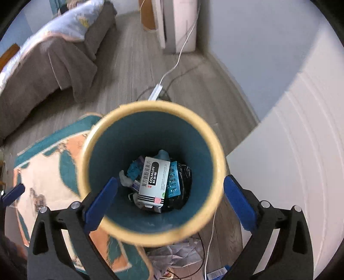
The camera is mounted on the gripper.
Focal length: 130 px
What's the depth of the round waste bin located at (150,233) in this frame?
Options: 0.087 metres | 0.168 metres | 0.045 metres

0.168 metres

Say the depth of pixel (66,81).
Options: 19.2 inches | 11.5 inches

19.2 inches

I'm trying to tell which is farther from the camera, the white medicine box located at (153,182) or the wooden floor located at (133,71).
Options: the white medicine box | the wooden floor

the wooden floor

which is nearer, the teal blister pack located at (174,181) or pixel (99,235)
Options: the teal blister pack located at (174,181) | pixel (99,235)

pixel (99,235)

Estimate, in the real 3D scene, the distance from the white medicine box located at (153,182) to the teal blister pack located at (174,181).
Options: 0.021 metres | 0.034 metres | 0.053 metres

0.053 metres

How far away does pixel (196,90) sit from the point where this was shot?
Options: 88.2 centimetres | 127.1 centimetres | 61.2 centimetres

61.2 centimetres

